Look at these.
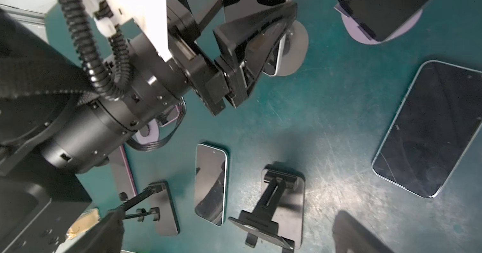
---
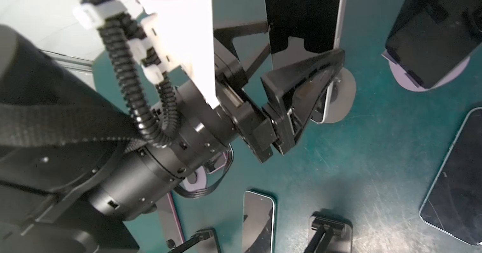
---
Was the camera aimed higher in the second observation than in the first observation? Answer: yes
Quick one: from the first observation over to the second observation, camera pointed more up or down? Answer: up
